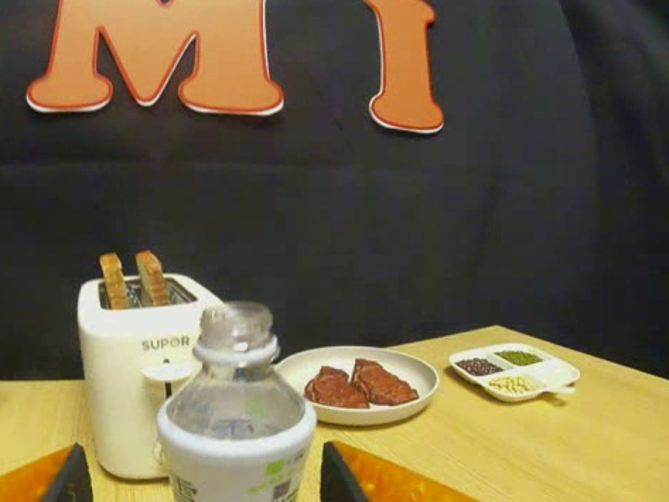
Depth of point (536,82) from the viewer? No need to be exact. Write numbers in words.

eighty-five centimetres

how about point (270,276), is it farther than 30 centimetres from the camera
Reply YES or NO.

YES

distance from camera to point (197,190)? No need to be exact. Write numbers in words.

fifty-two centimetres

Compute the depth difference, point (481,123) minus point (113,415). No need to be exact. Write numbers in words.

fifty centimetres

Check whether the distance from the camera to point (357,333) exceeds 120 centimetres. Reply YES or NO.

NO

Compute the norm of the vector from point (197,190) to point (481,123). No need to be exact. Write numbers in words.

fifty-three centimetres

